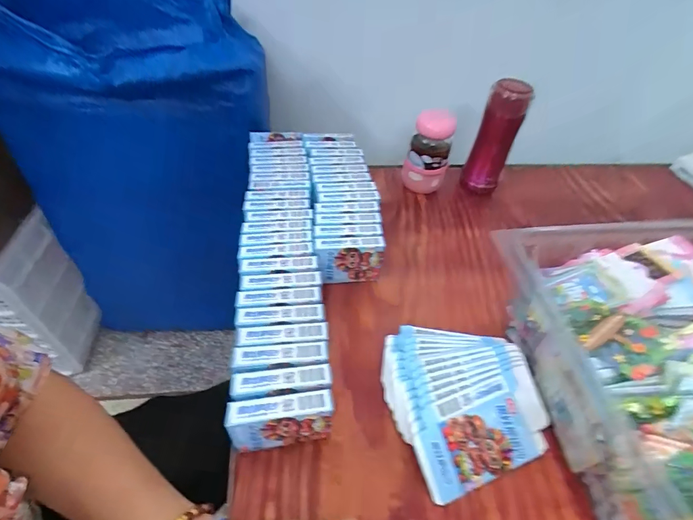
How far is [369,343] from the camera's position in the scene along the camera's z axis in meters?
0.46

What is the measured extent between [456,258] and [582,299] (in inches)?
9.06

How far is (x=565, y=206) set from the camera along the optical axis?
2.254ft

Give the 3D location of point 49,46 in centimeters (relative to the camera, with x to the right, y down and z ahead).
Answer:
(-44.6, -32.1, 56.5)

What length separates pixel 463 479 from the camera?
0.36 m

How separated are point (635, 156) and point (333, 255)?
801mm

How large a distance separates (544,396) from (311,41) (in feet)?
1.94

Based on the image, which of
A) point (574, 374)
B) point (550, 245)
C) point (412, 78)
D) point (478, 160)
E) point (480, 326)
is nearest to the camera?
point (574, 374)

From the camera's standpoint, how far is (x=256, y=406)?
0.33 m

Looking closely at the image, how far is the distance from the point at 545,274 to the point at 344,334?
253 millimetres

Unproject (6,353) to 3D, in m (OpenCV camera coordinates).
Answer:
(-0.264, 0.073, 0.291)

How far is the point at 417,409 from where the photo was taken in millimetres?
380

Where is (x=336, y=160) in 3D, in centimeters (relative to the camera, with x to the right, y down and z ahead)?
(-1.6, -16.5, 62.8)

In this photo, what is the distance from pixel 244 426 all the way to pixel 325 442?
9.3 centimetres

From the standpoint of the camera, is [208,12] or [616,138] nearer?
[208,12]

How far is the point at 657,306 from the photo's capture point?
0.38 m

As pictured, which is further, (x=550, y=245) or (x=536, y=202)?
(x=536, y=202)

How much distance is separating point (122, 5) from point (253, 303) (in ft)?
2.25

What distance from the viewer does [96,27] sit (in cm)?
67.4

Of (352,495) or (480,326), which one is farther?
(480,326)

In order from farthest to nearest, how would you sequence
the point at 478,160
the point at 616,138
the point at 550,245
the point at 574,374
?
the point at 616,138, the point at 478,160, the point at 550,245, the point at 574,374

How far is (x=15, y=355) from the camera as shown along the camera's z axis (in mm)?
298

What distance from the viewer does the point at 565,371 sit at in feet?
1.20
